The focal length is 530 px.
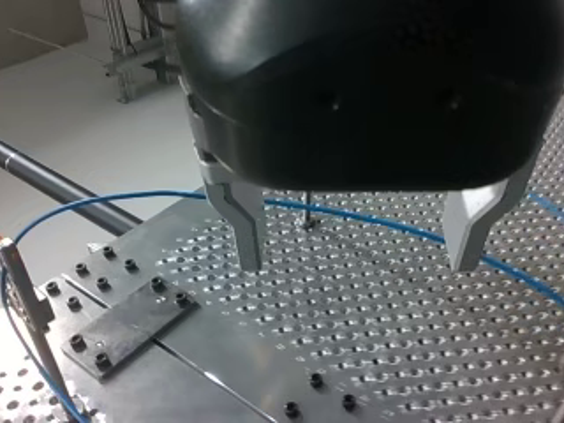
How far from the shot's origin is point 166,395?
39.9 cm

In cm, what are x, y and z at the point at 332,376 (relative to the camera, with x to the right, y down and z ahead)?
(3.9, 12.8, 41.1)

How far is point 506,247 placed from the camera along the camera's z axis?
530 mm

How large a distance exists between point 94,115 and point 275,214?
187.2cm

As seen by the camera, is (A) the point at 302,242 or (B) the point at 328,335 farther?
(A) the point at 302,242

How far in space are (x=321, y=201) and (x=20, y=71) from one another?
7.914 ft

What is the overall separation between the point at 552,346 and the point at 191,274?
1.050 feet

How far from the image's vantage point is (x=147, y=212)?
173.6cm

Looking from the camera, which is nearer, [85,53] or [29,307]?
[29,307]

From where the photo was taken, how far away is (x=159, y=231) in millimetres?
550

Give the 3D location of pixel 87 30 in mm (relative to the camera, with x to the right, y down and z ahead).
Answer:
(-984, -915, 2817)

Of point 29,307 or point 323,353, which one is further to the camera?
point 323,353

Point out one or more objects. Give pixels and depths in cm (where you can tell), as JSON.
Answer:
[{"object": "blue cable", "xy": [378, 219]}, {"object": "clip post", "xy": [11, 272], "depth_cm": 28.2}]

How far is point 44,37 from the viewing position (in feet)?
8.74

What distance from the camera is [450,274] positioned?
1.639 ft

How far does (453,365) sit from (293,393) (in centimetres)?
13.0

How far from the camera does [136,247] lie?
0.53 metres

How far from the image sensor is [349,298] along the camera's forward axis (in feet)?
1.56
